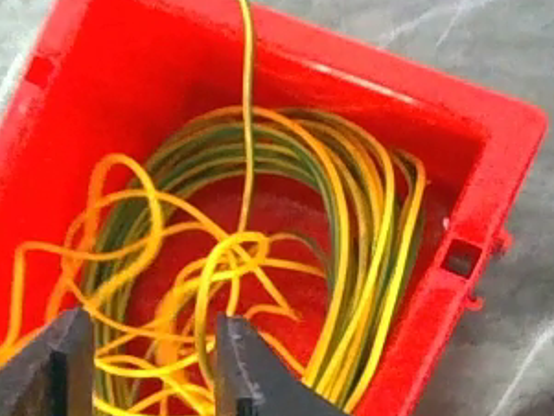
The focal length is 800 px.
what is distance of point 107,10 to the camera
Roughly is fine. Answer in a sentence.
The estimated depth of point 107,10 from the camera is 20 cm.
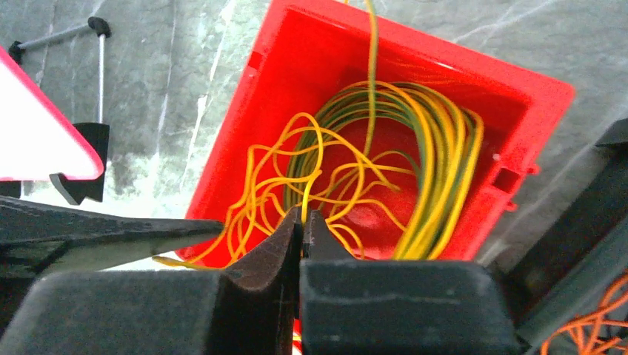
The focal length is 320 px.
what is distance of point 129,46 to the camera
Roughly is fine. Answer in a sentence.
The estimated depth of point 129,46 from the camera is 29 cm.
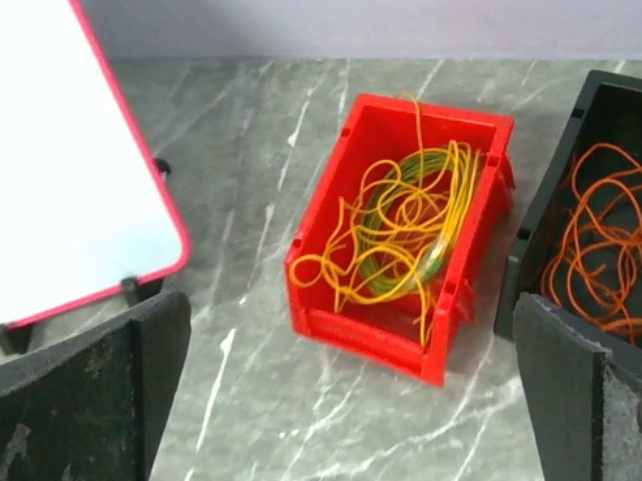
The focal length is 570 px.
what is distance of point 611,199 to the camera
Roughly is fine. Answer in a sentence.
The estimated depth of point 611,199 from the camera is 38 cm.
